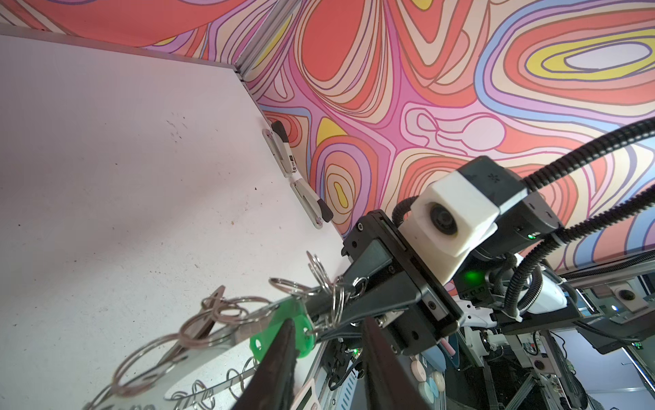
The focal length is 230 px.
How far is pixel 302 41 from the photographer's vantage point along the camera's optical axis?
2.247 ft

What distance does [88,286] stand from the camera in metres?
0.287

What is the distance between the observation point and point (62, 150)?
1.064 feet

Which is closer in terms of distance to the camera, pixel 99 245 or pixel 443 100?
pixel 99 245

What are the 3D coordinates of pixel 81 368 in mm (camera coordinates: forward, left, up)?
(256, 277, -174)

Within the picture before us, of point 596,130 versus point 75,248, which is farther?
point 596,130

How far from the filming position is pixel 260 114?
722 millimetres

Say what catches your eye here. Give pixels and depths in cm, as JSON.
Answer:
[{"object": "green-tagged key", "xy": [301, 319], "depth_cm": 11.1}]

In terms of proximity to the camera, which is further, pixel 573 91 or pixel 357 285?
pixel 573 91

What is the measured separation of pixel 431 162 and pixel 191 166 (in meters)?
0.601

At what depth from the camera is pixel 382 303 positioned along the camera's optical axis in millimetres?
152

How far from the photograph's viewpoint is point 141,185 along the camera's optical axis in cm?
38.1

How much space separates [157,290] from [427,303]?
36.9cm

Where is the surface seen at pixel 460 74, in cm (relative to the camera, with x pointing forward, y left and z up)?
(56.2, -32.2, 29.3)

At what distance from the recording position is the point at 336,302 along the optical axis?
14.4 centimetres

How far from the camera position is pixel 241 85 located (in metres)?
0.710

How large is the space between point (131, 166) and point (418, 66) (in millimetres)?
656

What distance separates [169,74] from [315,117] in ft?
1.276
